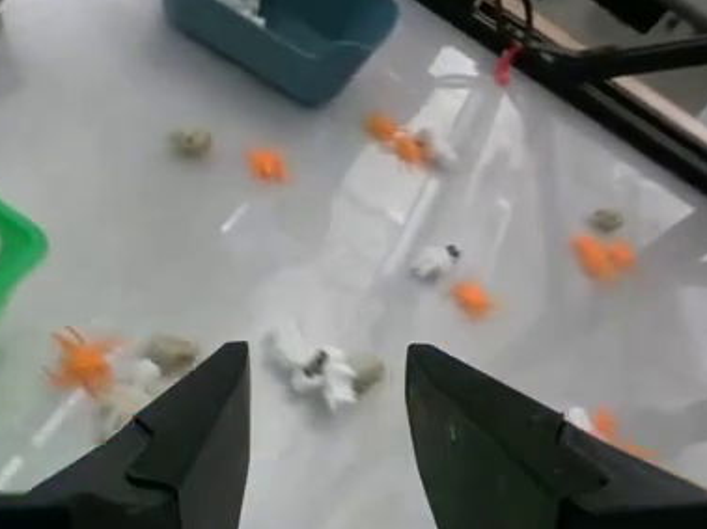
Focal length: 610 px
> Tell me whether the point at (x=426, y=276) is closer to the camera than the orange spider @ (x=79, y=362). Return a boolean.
False
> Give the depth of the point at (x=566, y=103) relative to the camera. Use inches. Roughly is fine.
24 inches
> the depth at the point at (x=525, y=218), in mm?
458 millimeters
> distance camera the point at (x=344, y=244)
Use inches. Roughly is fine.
14 inches
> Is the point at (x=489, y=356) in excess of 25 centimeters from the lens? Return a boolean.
True
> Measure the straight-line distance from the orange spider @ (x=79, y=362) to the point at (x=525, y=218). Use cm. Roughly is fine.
33 centimeters
